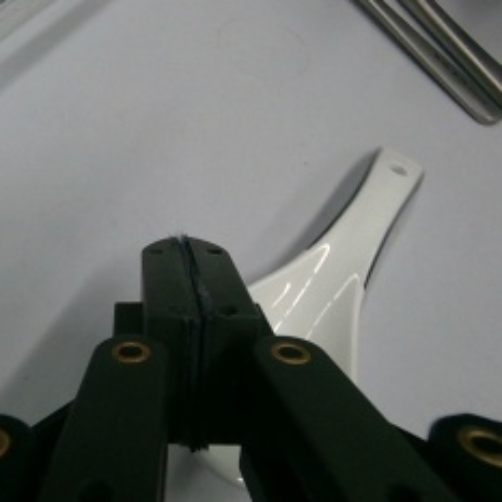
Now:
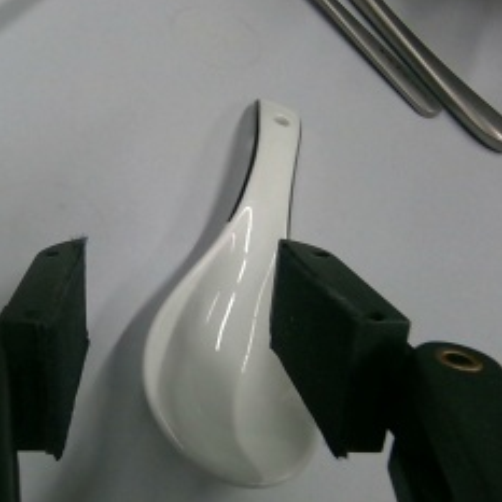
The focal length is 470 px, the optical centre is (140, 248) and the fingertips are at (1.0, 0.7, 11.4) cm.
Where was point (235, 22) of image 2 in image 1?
[283, 32]
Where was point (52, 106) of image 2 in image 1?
[103, 123]
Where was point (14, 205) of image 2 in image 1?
[68, 222]
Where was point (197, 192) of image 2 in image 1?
[247, 208]
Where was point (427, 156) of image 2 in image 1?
[486, 166]
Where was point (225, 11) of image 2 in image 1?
[272, 21]
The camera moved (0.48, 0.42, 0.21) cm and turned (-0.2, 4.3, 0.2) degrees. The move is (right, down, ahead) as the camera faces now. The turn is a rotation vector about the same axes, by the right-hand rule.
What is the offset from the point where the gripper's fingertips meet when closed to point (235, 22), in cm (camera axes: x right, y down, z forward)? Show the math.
Same point in image 1: (283, 32)
Lens distortion: small
With the camera's turn undone = (283, 32) rotated by (0.2, -4.3, -0.2) degrees = (245, 34)
Disparity in y = 34 - 22 = 12 px
Pixels from centre = 34 - 248 = -214 px
Depth = (focal length × move down - pixels from centre × move ahead) / disparity = (470 × 0.42 - (-214) × 0.21) / 12 = (197.4 - (-44.94)) / 12 = 242.34 / 12 = 20.2 cm
Right of the camera = (x - centre x) × depth / focal length = (235 - 140) × 20.2 / 470 = 4.1 cm
Down from the camera = (y - centre y) × depth / focal length = (22 - 248) × 20.2 / 470 = -9.7 cm
From the fingertips = (right, down, depth) - fingertips = (4.1, -9.7, 20.2) - (1.0, 0.7, 11.4) = (3.1, -10.4, 8.8) cm
Between the fingers? no
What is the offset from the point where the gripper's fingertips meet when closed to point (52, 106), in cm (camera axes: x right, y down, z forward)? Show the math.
Same point in image 1: (103, 123)
Lens distortion: small
With the camera's turn undone = (103, 123) rotated by (0.2, -4.3, -0.2) degrees = (67, 120)
Disparity in x = 67 - 52 = 15 px
Pixels from centre = 67 - 140 = -73 px
Depth = (focal length × move right - pixels from centre × move ahead) / disparity = (470 × 0.48 - (-73) × 0.21) / 15 = (225.6 - (-15.33)) / 15 = 240.93 / 15 = 16.1 cm
Right of the camera = (x - centre x) × depth / focal length = (52 - 140) × 16.1 / 470 = -3.0 cm
Down from the camera = (y - centre y) × depth / focal length = (106 - 248) × 16.1 / 470 = -4.9 cm
From the fingertips = (right, down, depth) - fingertips = (-3.0, -4.9, 16.1) - (1.0, 0.7, 11.4) = (-4.0, -5.6, 4.7) cm
Between the fingers? no
